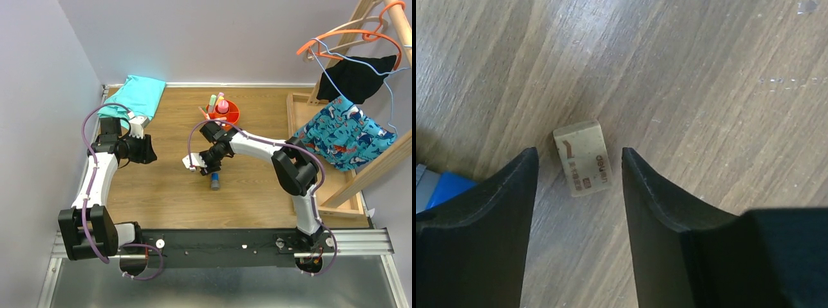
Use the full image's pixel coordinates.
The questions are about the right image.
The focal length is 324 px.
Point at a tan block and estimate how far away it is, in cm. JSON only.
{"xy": [583, 158], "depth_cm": 14.9}
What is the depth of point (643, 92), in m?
0.160
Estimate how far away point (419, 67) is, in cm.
13.9
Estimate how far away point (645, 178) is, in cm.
10.2
